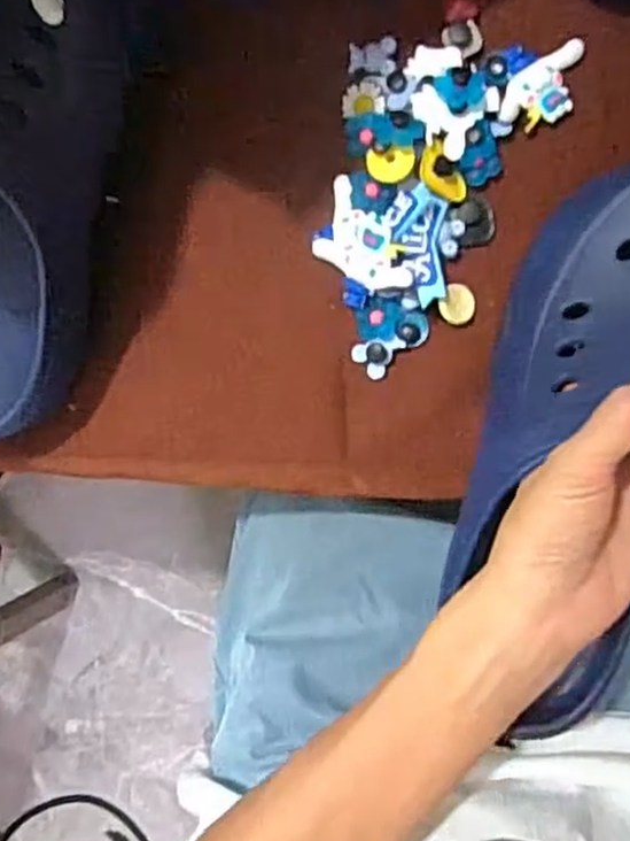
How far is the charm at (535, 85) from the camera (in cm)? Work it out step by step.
Endpoints: (582, 40), (500, 125)
Real span: about 6.0 cm
Span in pixels = sqrt((582 - 500)^2 + (125 - 40)^2) = 118 px
Focal length: about 790 px
Distance from the camera = focal length * real span / span in pixels = 790 * 6.0 / 118 = 40.2 cm
